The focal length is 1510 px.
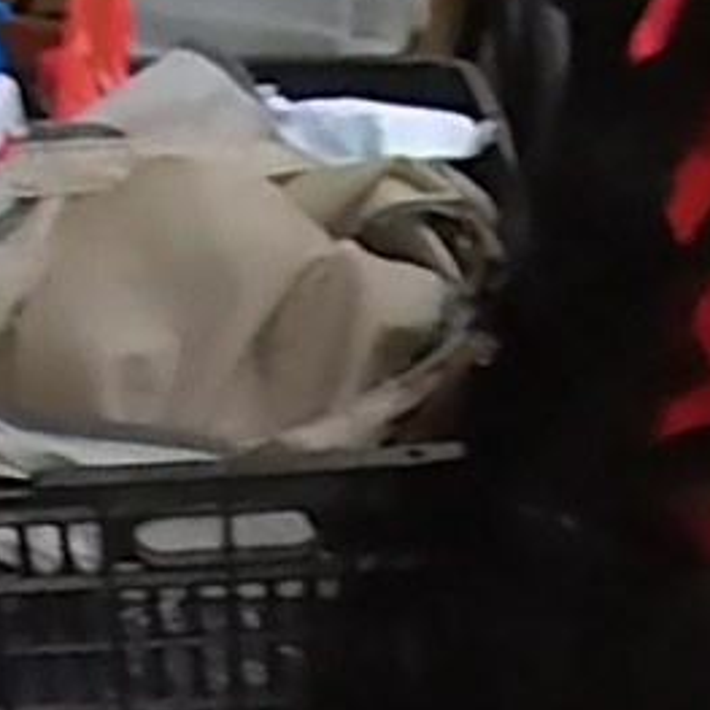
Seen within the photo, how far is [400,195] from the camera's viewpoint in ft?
2.790

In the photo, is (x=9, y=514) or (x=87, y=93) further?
(x=87, y=93)

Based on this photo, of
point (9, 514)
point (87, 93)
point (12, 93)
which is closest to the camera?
point (9, 514)

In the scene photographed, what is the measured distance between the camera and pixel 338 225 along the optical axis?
845mm

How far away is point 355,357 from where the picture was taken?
77.6cm

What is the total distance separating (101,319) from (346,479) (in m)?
0.161

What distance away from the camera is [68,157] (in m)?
0.805

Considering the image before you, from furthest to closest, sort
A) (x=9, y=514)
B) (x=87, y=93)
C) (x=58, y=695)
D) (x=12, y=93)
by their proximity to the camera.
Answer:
1. (x=12, y=93)
2. (x=87, y=93)
3. (x=58, y=695)
4. (x=9, y=514)

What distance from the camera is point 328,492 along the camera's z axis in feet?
2.389

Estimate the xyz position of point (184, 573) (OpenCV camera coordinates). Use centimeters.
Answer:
(-8.5, 11.0, 75.1)

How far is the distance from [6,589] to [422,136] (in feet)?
1.376

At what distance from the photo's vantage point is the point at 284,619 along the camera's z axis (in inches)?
30.79

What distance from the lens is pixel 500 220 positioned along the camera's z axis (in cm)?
93.1

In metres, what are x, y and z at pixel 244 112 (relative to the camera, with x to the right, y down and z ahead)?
(-0.063, -0.137, 0.866)

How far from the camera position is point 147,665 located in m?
0.792

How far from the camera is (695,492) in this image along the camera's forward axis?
1.527 ft

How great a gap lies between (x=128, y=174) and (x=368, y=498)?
8.49 inches

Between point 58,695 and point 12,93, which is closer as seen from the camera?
point 58,695

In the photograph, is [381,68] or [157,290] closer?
[157,290]

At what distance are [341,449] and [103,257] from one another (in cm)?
16.3

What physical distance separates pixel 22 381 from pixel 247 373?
0.120 m

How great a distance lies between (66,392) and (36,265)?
0.071 metres

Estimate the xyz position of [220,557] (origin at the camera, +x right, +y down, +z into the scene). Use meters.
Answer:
(-0.067, 0.101, 0.747)
